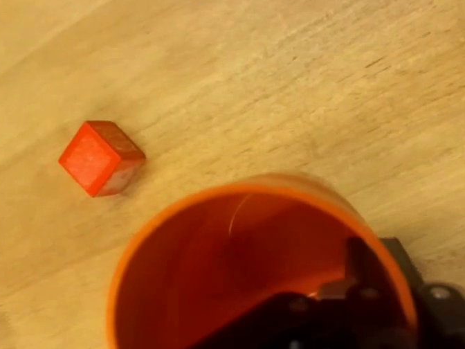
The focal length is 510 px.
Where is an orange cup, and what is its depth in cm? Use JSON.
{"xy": [223, 260], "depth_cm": 19.7}
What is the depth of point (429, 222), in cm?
29.4
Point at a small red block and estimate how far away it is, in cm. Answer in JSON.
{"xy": [95, 158], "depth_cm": 32.7}
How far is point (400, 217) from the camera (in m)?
0.299
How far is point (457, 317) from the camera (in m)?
0.116
